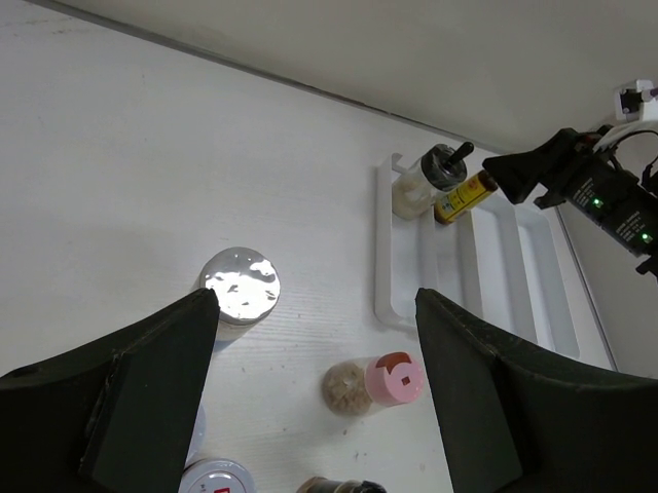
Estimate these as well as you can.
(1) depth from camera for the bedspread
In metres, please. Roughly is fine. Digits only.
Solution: No bedspread in view
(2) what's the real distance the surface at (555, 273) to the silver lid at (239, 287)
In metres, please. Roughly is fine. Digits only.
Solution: 0.60
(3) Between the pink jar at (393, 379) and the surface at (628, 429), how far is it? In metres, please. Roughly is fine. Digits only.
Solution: 0.32
